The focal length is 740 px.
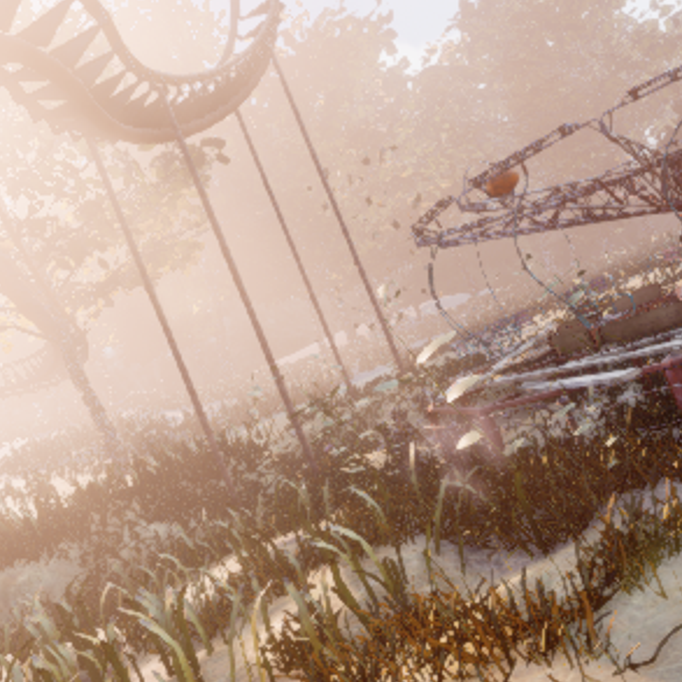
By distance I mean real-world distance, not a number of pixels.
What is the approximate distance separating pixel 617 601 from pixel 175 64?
254 ft

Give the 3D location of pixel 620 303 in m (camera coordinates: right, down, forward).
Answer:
(6.42, -0.84, 17.64)

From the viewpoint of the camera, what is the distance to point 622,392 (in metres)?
12.3

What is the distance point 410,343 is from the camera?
60464 mm

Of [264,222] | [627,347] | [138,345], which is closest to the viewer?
[627,347]

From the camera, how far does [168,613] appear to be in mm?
7056

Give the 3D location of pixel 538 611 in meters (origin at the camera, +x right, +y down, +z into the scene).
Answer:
(1.41, 1.95, 5.40)

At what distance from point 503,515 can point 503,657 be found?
406 centimetres

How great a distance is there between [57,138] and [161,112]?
15142mm

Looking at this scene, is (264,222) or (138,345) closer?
(264,222)

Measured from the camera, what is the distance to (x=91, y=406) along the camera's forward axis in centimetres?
2947

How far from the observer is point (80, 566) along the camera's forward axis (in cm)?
1505

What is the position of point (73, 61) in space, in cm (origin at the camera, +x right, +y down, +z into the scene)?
(-465, -480, 1274)

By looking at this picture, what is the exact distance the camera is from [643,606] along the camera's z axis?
5325 mm

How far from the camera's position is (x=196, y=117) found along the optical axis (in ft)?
66.9

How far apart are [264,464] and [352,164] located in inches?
2138

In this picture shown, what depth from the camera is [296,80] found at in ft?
255

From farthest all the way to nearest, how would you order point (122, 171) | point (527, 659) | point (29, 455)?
1. point (29, 455)
2. point (122, 171)
3. point (527, 659)

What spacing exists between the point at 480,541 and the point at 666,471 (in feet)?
8.42

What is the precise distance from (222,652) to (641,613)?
4670 mm

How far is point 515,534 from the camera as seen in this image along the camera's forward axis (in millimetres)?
8521

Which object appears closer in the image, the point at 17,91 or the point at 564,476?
the point at 564,476

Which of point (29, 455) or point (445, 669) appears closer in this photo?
point (445, 669)
